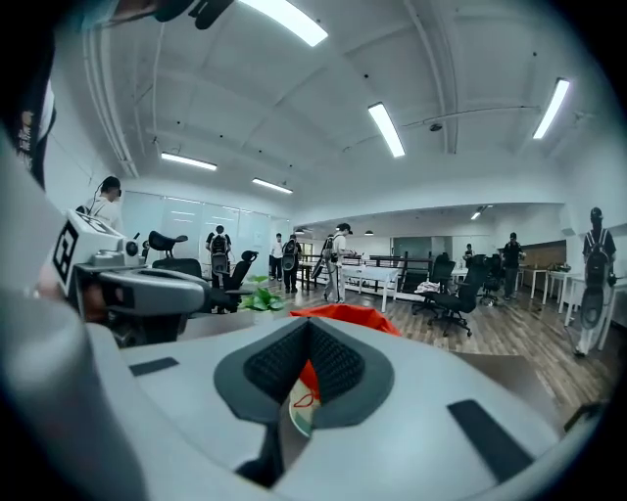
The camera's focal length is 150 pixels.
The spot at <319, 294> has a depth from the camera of 3.6m.
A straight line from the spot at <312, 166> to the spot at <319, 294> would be 3.6m long.
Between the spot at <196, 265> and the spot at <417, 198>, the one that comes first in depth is the spot at <196, 265>.
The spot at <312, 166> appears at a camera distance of 4.1m.
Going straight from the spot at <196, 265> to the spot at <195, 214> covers 3.3m.
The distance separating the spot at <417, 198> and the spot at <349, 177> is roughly 2.1m.
